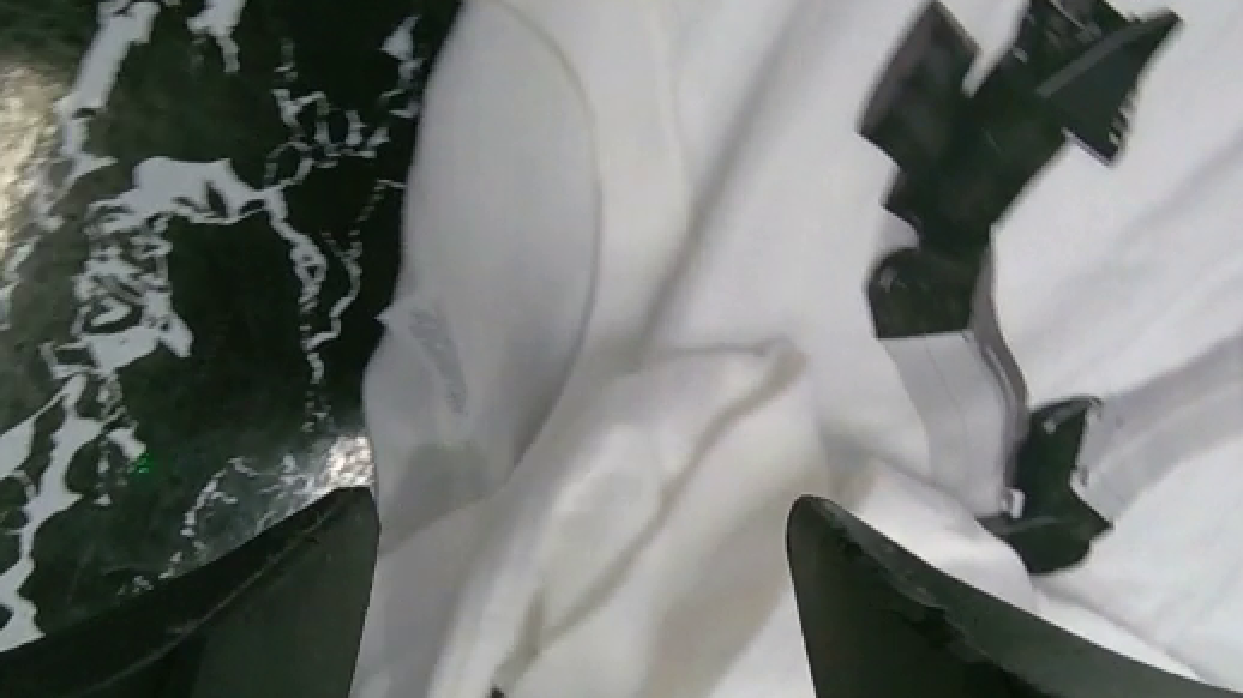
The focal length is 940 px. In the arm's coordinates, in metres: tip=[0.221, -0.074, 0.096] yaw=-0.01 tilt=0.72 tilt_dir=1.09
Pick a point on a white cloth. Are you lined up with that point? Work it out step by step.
White cloth: pixel (524, 394)
Going straight down, the gripper lands at: (470, 420)
Error right in the image ~ 0.012 m
Error up in the image ~ 0.005 m
Image right, in the arm's axes = (cos(yaw), sin(yaw)) = (cos(-0.01), sin(-0.01)) = (1.000, -0.010)
Image up, in the arm's axes = (-sin(yaw), cos(yaw)) = (0.010, 1.000)
Move = error right * image right + error up * image up = 0.012 * (1.000, -0.010) + 0.005 * (0.010, 1.000) = (0.012, 0.005) m
New position = tip + move = (0.221, -0.074) + (0.012, 0.005) = (0.233, -0.069) m
Distance to move = sqrt(0.012**2 + 0.005**2) = 0.013 m
Lined up (within 0.02 m)? 0.013 < 0.02, so yes
